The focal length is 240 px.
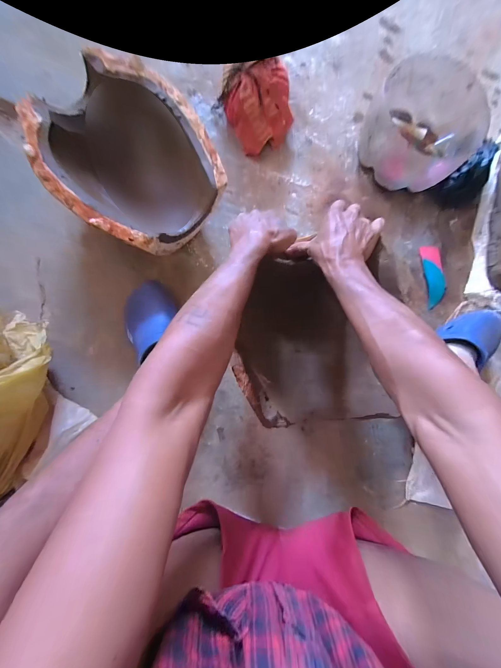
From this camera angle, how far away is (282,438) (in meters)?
0.52

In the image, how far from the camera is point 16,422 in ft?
1.27

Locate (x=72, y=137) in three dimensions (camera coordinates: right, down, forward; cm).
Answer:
(-34.9, -38.4, 46.2)

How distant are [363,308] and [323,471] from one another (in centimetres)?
39.7

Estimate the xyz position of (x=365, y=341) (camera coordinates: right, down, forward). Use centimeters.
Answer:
(14.3, 0.9, 29.4)

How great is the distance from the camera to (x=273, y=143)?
573 millimetres

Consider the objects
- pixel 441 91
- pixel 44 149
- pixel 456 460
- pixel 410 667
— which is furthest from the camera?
pixel 441 91

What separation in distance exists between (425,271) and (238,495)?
0.68 m

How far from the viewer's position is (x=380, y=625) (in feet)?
0.96

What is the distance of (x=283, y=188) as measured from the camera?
22.98 inches

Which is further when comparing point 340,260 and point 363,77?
point 363,77

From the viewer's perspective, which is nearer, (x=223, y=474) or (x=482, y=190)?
(x=223, y=474)

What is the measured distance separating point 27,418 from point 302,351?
527mm

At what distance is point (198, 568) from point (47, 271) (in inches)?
24.56

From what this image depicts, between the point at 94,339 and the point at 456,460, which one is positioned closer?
the point at 456,460

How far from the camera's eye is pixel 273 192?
58.2 cm

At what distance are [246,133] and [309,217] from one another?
23.6 cm

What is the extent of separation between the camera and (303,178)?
58.7cm

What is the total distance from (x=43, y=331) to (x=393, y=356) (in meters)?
0.59

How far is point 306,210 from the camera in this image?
58.6cm

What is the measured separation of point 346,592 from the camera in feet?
1.06

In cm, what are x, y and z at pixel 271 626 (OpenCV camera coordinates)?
(1.6, 22.1, 17.9)

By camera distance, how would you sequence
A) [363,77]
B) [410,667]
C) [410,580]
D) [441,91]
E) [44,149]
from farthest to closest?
[363,77] → [441,91] → [44,149] → [410,580] → [410,667]
